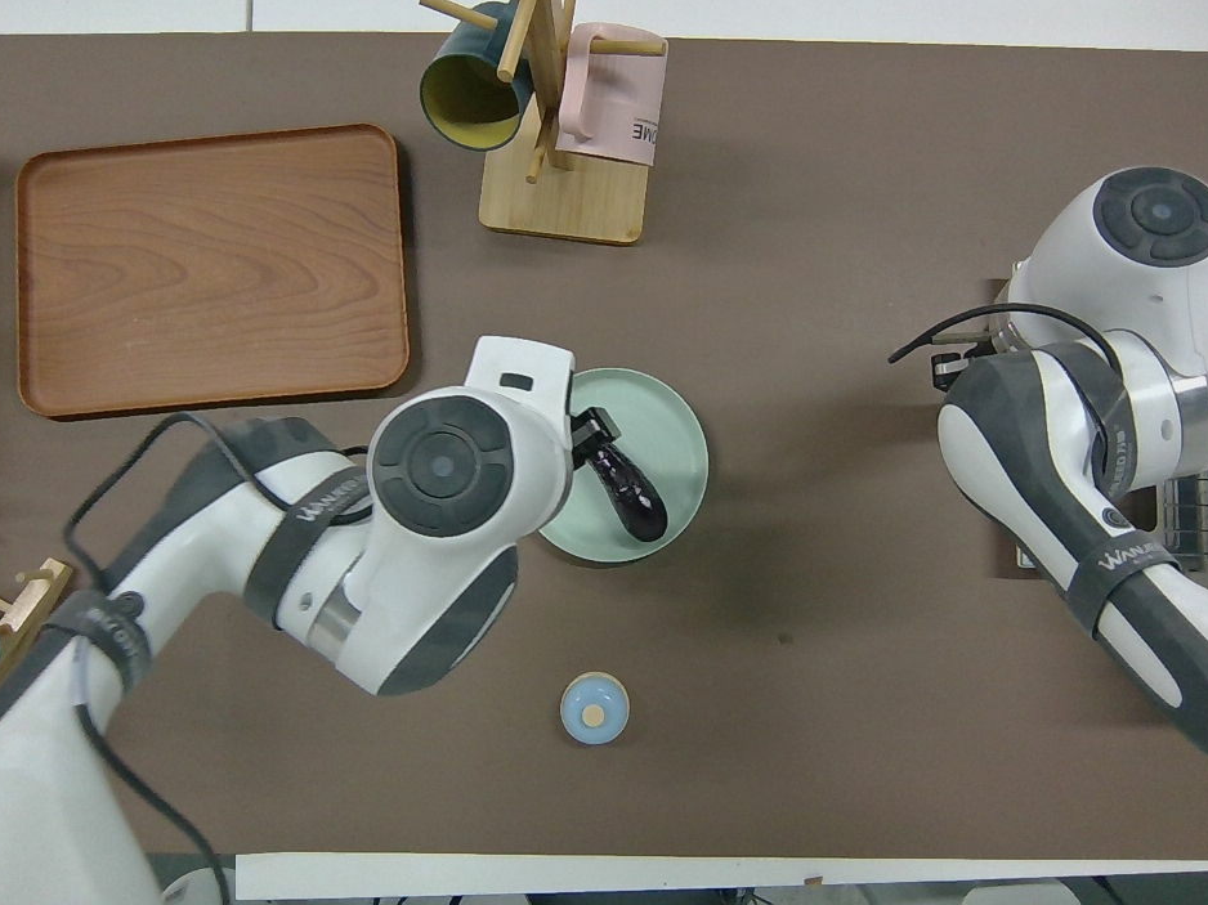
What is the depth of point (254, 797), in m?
0.81
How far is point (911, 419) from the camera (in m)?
0.85
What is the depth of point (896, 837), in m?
0.82
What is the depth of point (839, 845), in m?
0.82
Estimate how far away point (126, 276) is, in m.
0.86
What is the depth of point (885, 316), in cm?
86.7
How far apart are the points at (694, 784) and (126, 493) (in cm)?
60.6
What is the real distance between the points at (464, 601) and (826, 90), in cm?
67.0
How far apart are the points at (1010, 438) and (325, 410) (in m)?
0.62
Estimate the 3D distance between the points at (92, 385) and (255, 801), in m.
0.42
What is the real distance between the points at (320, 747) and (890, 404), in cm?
63.1
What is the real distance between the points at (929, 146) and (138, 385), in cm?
80.9
